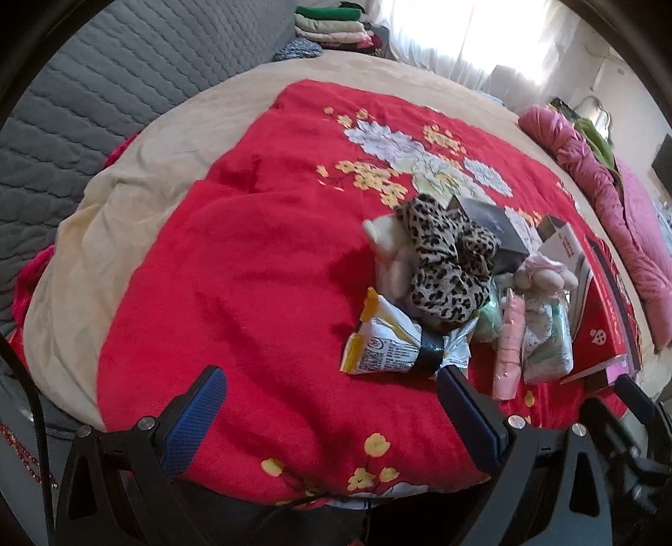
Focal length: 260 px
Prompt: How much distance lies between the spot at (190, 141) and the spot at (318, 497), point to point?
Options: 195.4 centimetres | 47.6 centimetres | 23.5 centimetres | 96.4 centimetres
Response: 47.6 centimetres

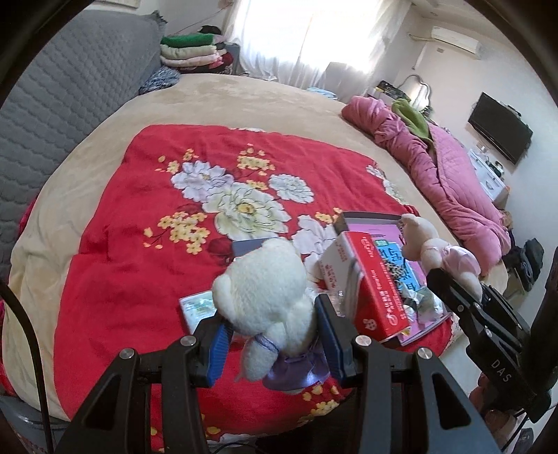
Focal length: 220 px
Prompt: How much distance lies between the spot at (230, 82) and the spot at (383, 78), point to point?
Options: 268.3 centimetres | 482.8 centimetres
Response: 268.3 centimetres

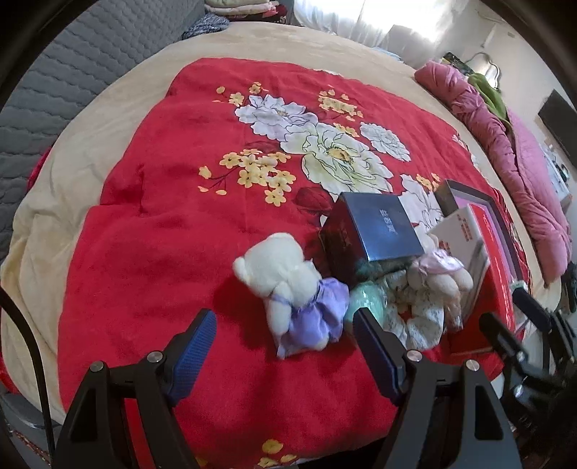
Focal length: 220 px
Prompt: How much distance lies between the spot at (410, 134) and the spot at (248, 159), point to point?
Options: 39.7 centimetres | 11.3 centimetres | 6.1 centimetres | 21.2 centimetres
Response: 39.7 centimetres

